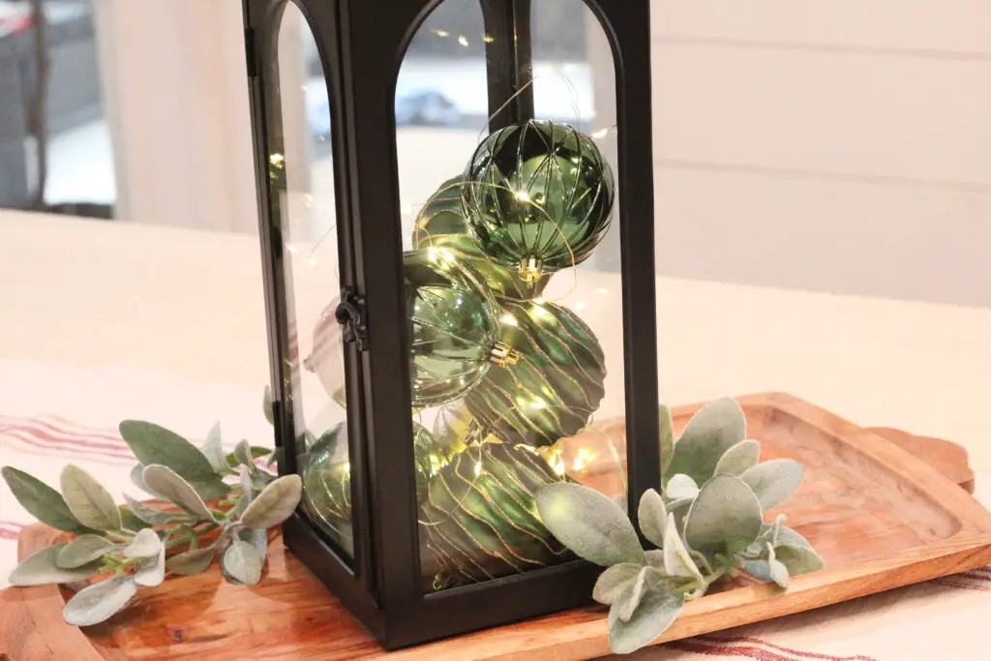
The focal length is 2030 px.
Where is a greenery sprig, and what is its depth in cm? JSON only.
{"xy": [684, 526], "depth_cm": 111.5}
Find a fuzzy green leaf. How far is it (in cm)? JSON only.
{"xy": [172, 456], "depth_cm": 121.8}
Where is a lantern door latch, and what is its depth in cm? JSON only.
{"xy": [352, 318], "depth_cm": 105.5}
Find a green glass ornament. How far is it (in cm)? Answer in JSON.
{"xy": [537, 197], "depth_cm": 107.4}
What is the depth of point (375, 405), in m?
1.057
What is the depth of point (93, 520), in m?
1.155
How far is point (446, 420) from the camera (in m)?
1.100
